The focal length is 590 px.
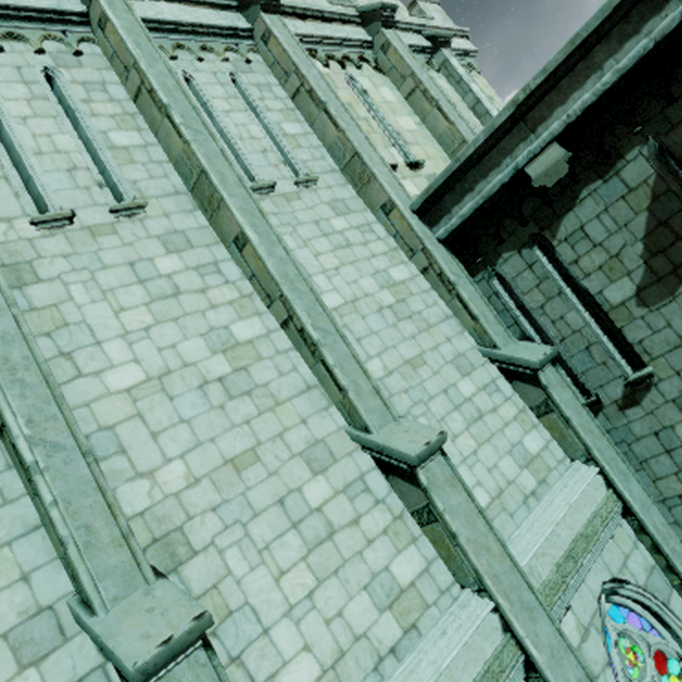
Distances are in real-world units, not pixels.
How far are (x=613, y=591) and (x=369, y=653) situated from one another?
391 cm

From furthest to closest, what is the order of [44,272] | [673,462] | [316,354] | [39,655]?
[673,462], [316,354], [44,272], [39,655]

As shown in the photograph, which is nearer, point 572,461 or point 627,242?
point 627,242

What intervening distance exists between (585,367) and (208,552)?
622 cm

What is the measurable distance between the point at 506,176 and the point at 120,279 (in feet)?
18.5

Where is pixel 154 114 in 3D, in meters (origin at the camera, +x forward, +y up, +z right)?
(8.02, 3.22, -2.63)

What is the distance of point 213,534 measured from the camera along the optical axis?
18.8 ft

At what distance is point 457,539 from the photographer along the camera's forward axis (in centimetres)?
657

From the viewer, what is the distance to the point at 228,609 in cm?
545

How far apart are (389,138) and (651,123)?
5.43 m

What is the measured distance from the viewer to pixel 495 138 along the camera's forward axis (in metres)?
8.48

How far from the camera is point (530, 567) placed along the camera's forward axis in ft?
23.4

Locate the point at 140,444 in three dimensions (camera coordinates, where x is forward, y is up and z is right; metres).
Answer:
(5.83, -0.99, -1.97)

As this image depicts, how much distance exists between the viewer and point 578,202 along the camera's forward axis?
8.31 meters

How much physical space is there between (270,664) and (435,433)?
2.92 metres

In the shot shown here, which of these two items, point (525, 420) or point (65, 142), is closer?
point (65, 142)

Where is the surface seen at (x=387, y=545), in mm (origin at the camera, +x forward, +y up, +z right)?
(6632, -2203, 506)

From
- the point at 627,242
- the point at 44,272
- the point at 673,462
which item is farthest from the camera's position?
the point at 673,462

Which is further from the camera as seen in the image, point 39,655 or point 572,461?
point 572,461

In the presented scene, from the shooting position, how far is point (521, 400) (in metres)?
9.24

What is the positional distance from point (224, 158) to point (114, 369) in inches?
135

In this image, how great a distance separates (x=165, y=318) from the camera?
22.2 feet

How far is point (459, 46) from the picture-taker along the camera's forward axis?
618 inches
